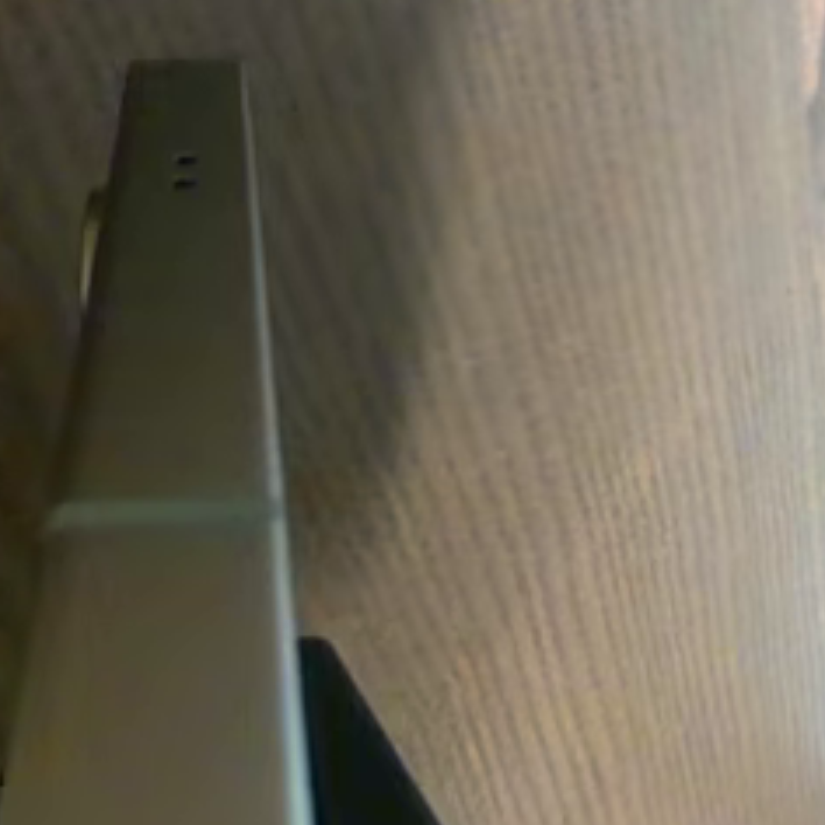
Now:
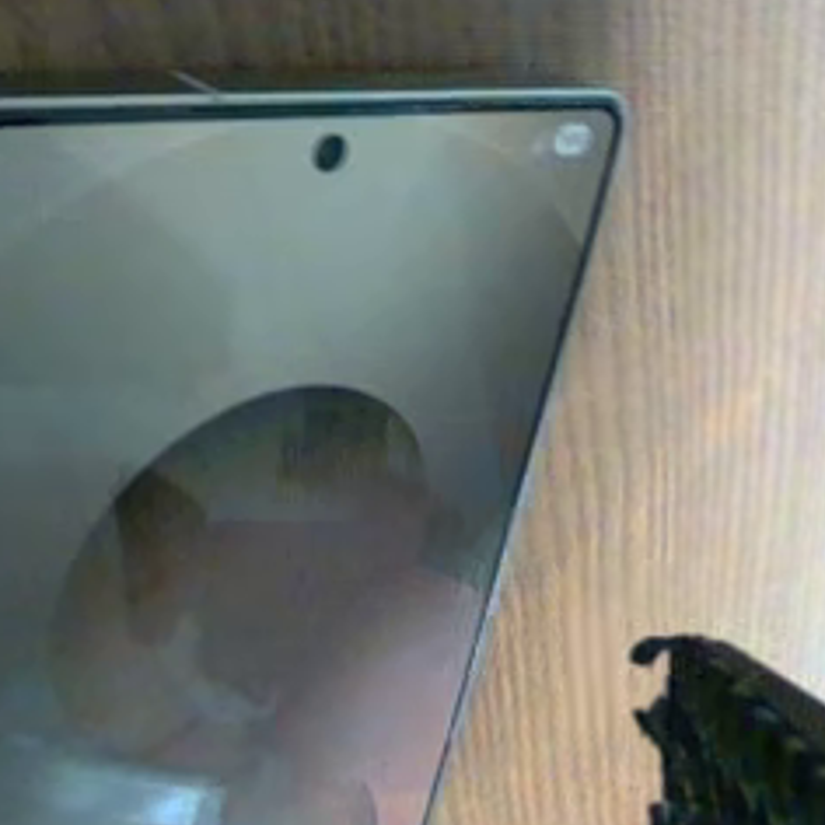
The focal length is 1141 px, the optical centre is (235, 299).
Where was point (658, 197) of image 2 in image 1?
[538, 255]
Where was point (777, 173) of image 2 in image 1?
[662, 209]
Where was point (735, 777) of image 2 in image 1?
on the gripper
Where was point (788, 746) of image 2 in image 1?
on the gripper
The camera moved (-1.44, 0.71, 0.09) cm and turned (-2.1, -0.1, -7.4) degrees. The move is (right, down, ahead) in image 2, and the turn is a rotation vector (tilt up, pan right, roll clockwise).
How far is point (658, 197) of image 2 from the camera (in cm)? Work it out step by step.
In image 1: (538, 255)
Lens distortion: small
Without the rotation = (538, 255) rotated by (2.1, 0.1, 7.4) degrees = (546, 253)
Parallax in x = 546 - 658 = -112 px
Pixels from centre = 546 - 235 = 311 px
Depth = (focal length * move right - pixels from centre * move ahead) / parallax = (1141 * (-1.44) - 311 * 0.09) / (-112) = (-1643.04 - 27.99) / (-112) = -1671.03 / (-112) = 14.9 cm
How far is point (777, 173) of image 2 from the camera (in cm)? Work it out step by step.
In image 1: (662, 209)
Lens distortion: small
Without the rotation = (662, 209) rotated by (2.1, 0.1, 7.4) degrees = (676, 223)
Parallax in x = 676 - 777 = -101 px
Pixels from centre = 676 - 235 = 441 px
Depth = (focal length * move right - pixels from centre * move ahead) / parallax = (1141 * (-1.44) - 441 * 0.09) / (-101) = (-1643.04 - 39.69) / (-101) = -1682.73 / (-101) = 16.7 cm
